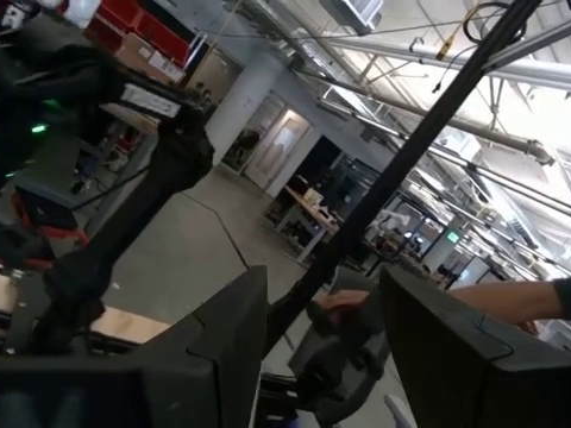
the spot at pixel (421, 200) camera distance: 5.40 m.
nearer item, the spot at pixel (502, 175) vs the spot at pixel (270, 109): The spot at pixel (502, 175).
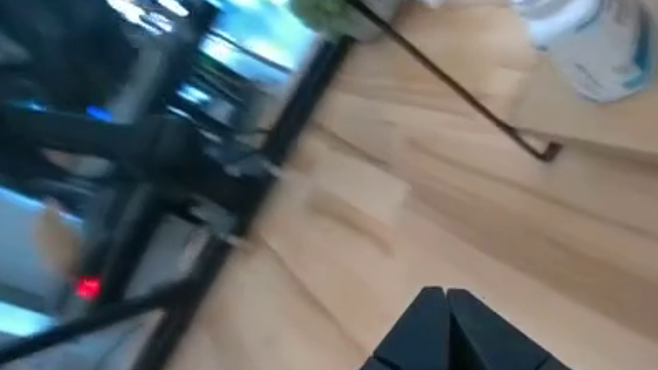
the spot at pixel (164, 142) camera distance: 0.69 m.
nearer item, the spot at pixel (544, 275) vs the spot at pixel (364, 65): The spot at pixel (544, 275).
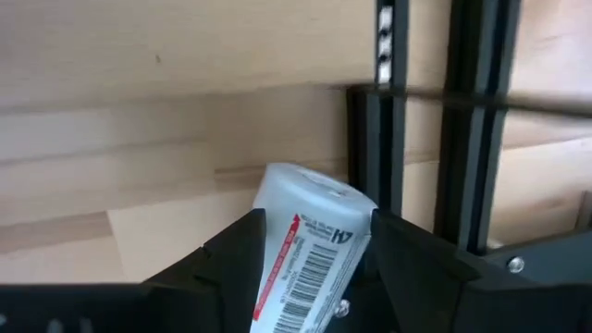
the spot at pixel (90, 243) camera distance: 0.14 m.
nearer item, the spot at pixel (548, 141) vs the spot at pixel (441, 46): The spot at pixel (441, 46).
